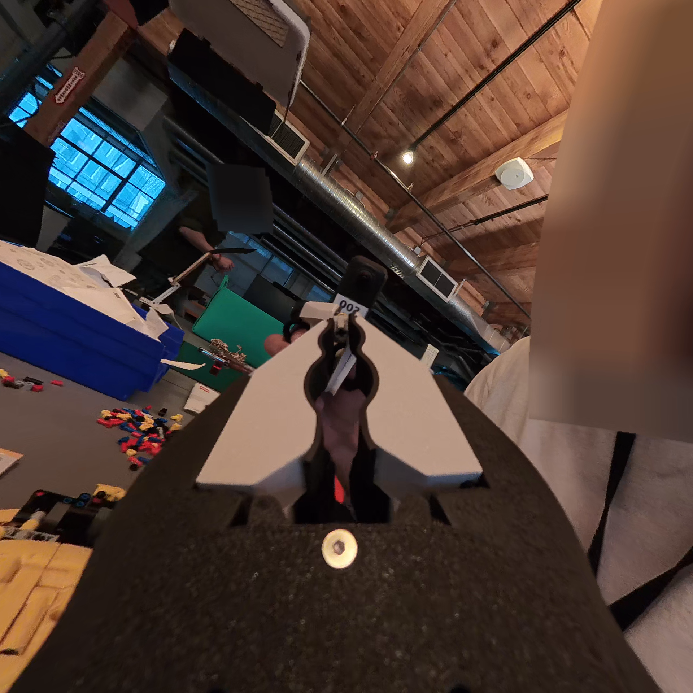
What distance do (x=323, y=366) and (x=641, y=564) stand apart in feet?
1.02

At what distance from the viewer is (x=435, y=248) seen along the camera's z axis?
465.1 cm

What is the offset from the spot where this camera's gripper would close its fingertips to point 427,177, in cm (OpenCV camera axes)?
(97.2, -202.2, 335.0)

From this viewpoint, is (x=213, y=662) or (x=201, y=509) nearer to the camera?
(x=213, y=662)

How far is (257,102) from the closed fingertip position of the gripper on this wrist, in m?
0.79

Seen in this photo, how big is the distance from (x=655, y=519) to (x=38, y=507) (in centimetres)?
45.6

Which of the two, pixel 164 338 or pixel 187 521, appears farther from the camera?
pixel 164 338

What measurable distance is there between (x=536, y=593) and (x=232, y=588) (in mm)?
47

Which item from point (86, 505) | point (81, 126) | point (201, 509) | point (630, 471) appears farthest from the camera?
point (81, 126)

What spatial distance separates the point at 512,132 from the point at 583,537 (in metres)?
3.29

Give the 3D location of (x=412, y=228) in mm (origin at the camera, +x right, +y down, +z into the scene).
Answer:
(1018, -1831, 4518)

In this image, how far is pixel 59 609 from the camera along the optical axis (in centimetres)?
11.2

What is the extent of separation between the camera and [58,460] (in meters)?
0.26

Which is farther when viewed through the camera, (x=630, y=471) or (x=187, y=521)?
(x=630, y=471)

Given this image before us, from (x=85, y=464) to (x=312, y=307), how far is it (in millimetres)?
272

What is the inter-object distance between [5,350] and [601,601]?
571mm

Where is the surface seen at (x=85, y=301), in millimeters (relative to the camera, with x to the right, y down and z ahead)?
(-380, -66, 424)

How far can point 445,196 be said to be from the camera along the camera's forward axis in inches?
125.27

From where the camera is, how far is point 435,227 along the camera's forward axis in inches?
162.06

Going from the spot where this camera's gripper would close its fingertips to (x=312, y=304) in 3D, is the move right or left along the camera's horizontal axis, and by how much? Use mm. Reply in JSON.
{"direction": "left", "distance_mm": 26}

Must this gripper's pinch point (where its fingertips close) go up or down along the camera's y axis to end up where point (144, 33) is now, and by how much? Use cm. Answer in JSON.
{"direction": "up", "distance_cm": 333.7}

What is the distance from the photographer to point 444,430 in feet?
0.25

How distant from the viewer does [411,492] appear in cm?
6.7

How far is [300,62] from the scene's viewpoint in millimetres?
560

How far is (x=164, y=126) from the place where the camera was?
15.511 ft

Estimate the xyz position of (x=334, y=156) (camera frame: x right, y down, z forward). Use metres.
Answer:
(-0.141, -2.214, 3.388)

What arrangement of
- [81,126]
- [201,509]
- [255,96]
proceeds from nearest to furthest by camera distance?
[201,509]
[255,96]
[81,126]
